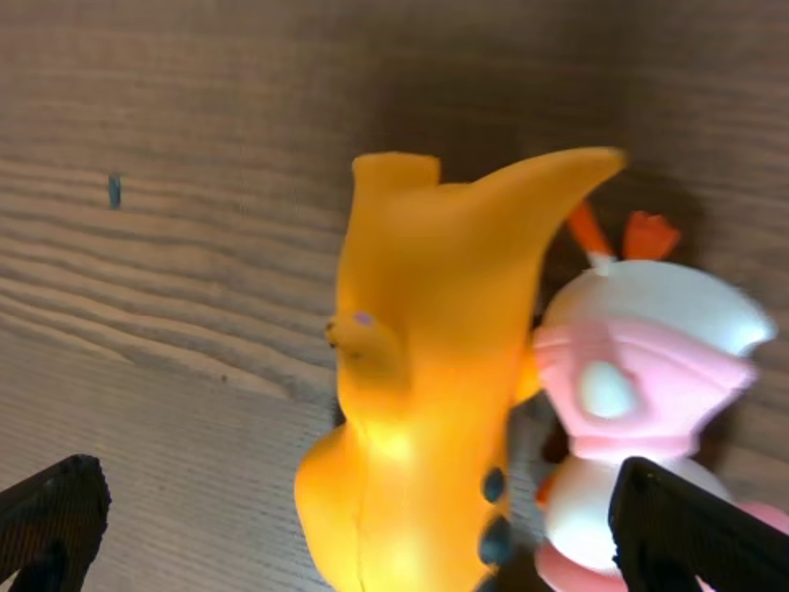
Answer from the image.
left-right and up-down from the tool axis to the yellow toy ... 0.015 m right, 0.041 m down.
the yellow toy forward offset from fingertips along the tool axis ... 0.036 m.
